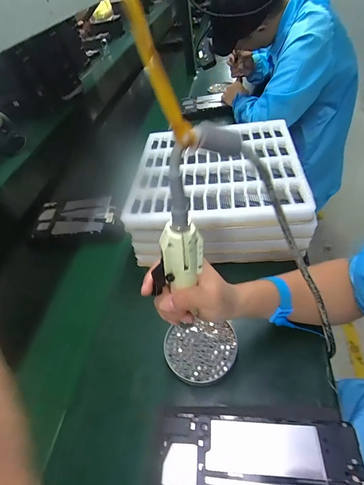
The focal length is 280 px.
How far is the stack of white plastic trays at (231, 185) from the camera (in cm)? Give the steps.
Opposite edges: (121, 216), (316, 216)
Actual size ~ 44.0 cm
Size in pixels = 316 - 121 = 195 px
Distance = focal length * actual size / size in pixels = 280 * 44.0 / 195 = 63.2 cm
